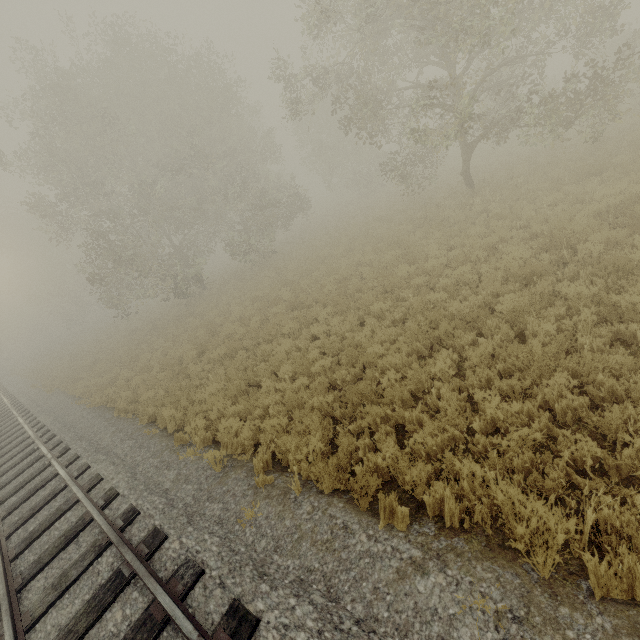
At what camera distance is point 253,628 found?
350cm

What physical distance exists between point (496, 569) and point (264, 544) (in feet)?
9.66

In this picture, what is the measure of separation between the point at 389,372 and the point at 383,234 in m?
11.3

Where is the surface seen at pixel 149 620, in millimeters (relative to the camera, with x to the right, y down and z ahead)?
(-2175, 3833, 4082)

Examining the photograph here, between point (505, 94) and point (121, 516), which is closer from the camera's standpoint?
point (121, 516)

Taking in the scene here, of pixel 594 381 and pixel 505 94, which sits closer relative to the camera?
pixel 594 381

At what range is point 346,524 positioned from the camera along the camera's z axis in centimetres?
427

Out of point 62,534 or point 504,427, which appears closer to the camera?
point 504,427

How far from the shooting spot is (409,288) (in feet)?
34.4

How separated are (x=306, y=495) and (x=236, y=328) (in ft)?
32.8

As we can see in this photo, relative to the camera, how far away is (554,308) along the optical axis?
637 centimetres

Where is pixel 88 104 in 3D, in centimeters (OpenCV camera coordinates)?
(-1315, -1224, 1817)

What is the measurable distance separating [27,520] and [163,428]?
131 inches

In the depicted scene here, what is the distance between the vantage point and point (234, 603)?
150 inches

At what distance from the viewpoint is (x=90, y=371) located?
20.7m

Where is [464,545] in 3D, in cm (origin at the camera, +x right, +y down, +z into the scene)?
(164, 256, 363)

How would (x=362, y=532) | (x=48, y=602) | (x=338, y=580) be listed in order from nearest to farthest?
1. (x=338, y=580)
2. (x=362, y=532)
3. (x=48, y=602)

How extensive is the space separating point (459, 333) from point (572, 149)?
51.4ft

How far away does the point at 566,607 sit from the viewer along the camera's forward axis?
9.19 ft

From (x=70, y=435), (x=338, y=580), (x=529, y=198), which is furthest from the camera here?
(x=529, y=198)

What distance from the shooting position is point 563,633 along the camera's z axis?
2648mm

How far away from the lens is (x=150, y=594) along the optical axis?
447 cm
